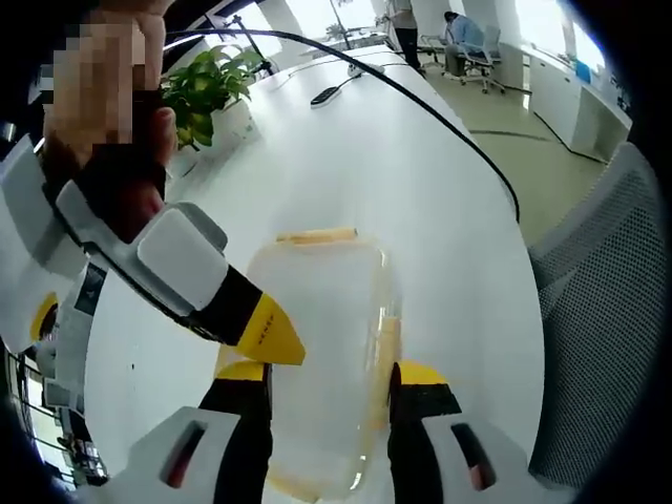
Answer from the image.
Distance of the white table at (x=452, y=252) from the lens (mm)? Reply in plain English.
I'd say 198 millimetres.
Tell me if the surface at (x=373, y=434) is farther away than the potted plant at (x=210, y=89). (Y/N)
N.
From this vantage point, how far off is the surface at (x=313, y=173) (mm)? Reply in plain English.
The camera is 329 millimetres from the surface at (x=313, y=173).
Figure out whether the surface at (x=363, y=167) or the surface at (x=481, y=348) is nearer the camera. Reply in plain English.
Should be the surface at (x=481, y=348).
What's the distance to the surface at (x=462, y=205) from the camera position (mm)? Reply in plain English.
219 millimetres.
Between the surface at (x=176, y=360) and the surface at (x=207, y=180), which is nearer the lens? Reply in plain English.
I'd say the surface at (x=176, y=360).
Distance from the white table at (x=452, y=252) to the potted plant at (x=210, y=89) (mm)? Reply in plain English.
Approximately 566 millimetres.
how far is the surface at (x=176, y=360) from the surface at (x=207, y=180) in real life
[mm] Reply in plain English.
Roughly 439 millimetres in a straight line.
